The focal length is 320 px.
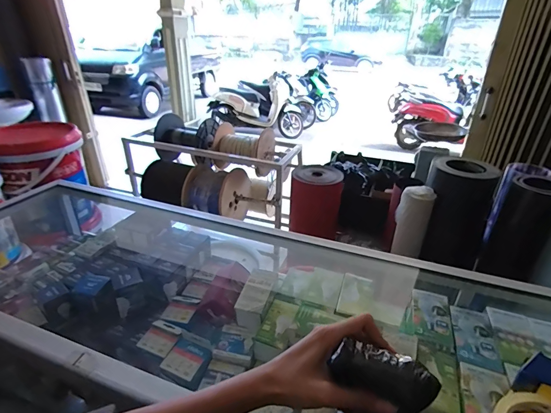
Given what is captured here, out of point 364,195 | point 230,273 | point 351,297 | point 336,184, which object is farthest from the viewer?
point 364,195

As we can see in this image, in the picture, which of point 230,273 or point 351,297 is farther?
point 230,273

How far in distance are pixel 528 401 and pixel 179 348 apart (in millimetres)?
484

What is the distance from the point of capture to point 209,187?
70.88 inches

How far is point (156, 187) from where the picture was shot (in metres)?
2.015

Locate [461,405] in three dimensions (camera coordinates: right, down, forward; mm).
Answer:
(251, 269, 434)

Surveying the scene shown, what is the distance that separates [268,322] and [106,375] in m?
0.271

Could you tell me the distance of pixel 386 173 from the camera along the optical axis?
183.4 cm

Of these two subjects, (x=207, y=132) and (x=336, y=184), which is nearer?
(x=336, y=184)

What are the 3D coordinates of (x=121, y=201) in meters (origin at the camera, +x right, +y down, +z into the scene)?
(-0.409, -0.012, 0.850)

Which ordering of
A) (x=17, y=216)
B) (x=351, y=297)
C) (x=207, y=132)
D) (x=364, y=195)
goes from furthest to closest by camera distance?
(x=207, y=132)
(x=364, y=195)
(x=17, y=216)
(x=351, y=297)

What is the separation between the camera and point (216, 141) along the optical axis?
1.875 m

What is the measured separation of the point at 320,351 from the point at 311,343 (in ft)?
0.037

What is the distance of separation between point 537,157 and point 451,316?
221.4cm

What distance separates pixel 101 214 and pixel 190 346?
3.679ft

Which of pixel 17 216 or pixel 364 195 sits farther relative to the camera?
pixel 364 195

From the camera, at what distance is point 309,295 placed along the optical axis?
24.19 inches

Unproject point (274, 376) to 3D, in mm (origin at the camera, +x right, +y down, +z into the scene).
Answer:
(-1, 148, 280)

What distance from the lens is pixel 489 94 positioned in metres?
2.041

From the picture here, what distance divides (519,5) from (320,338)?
2.384 m

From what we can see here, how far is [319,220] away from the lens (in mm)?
1621

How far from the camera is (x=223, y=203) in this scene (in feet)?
5.705

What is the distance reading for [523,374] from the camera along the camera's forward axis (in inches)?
13.42
